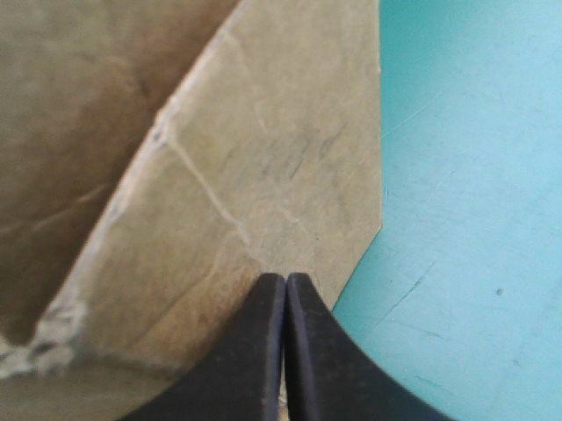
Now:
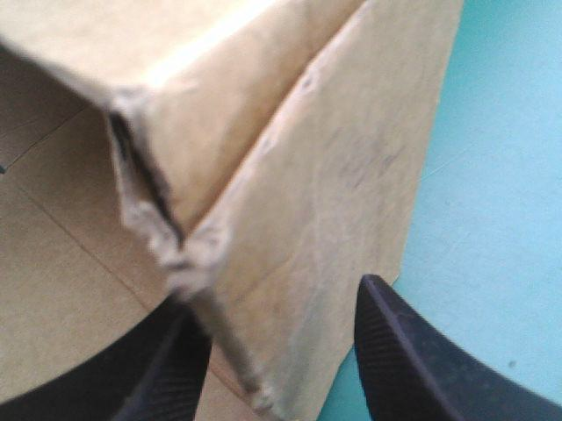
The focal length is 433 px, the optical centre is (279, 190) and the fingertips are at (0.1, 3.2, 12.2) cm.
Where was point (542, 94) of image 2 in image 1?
[519, 29]
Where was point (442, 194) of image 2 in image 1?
[423, 135]
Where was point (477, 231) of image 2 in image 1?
[460, 169]
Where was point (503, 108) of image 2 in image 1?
[479, 46]
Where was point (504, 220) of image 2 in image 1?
[486, 156]
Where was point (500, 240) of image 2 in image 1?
[483, 176]
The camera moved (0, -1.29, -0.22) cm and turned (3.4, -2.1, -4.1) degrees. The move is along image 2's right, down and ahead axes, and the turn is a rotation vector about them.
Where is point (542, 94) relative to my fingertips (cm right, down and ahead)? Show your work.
Same point in image 1: (519, 29)
Lens distortion: small
With the camera's turn undone = (519, 29) rotated by (-3.4, 2.1, 4.1) degrees = (545, 73)
Shift in y = 73 - 94 = -21 px
Pixels from centre = 73 - 190 = -117 px
Depth = (focal length · move down - pixels from centre · move ahead) / shift = (433 · (-1.29) - (-117) · (-0.22)) / (-21) = (-558.57 - 25.74) / (-21) = -584.31 / (-21) = 27.8 cm
Right of the camera ≈ 16.6 cm
Down from the camera ≈ -6.1 cm
From the fingertips = (right, down, depth) - fingertips = (16.6, -6.1, 27.8) - (0.1, 3.2, 12.2) = (16.5, -9.3, 15.6) cm
Between the fingers? no
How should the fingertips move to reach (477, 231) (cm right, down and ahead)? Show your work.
Same point in image 1: (460, 169)
Lens distortion: small
With the camera's turn undone = (460, 169) rotated by (-3.4, 2.1, 4.1) degrees = (479, 208)
Shift in y = 208 - 231 = -23 px
Pixels from centre = 208 - 190 = 18 px
Depth = (focal length · move down - pixels from centre · move ahead) / shift = (433 · (-1.29) - 18 · (-0.22)) / (-23) = (-558.57 - (-3.96)) / (-23) = -554.61 / (-23) = 24.1 cm
Right of the camera = (x - centre x) · depth / focal length = (477 - 279) · 24.1 / 433 = 11.0 cm
Down from the camera = (y - centre y) · depth / focal length = (231 - 190) · 24.1 / 433 = 2.3 cm
From the fingertips = (right, down, depth) - fingertips = (11.0, 2.3, 24.1) - (0.1, 3.2, 12.2) = (10.9, -0.9, 11.9) cm
Between the fingers? no
